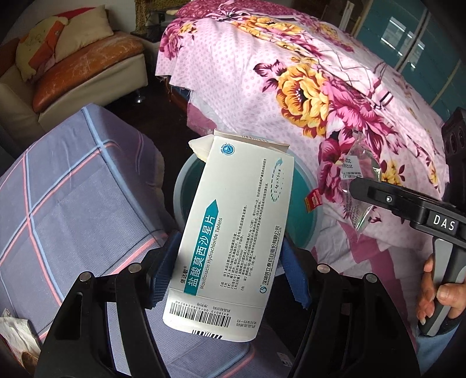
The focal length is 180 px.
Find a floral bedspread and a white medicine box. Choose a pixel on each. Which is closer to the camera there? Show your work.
Floral bedspread: pixel (291, 87), depth: about 24.1 cm
White medicine box: pixel (229, 232), depth: about 10.2 cm
Compare the depths: 10.2 < 24.1
Closer to the camera: white medicine box
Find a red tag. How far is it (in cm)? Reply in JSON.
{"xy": [313, 200], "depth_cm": 27.8}
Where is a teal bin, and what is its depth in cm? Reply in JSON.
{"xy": [303, 209], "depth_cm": 30.8}
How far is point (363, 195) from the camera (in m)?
0.12
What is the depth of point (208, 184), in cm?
11.1
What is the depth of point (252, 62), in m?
0.26
